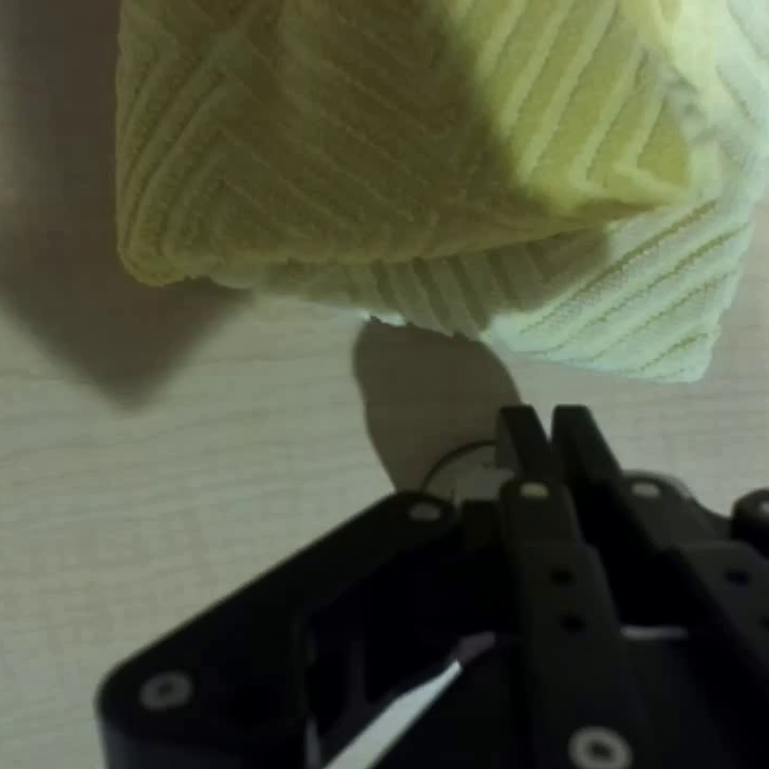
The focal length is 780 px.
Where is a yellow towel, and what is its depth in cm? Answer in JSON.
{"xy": [465, 167], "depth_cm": 18.6}
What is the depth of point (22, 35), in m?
0.231
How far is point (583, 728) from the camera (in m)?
0.071
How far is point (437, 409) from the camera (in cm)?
24.8
